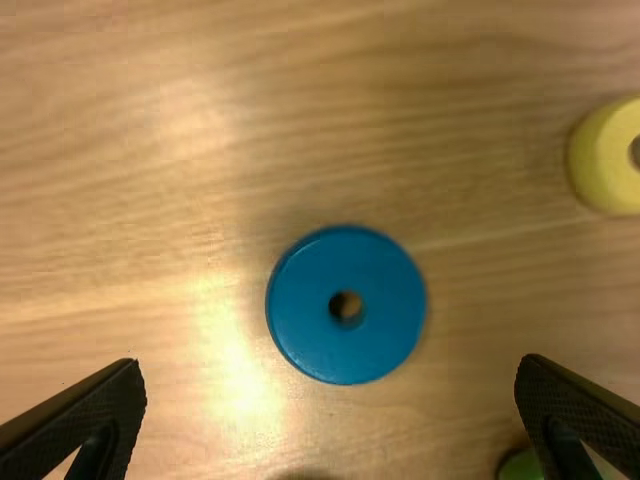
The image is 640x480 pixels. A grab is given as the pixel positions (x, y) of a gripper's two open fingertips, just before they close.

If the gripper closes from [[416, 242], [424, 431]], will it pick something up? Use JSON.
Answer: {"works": false, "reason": "slips"}

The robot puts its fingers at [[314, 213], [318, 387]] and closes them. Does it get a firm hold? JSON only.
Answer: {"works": true}

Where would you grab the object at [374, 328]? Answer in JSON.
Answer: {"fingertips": [[246, 319], [442, 283]]}

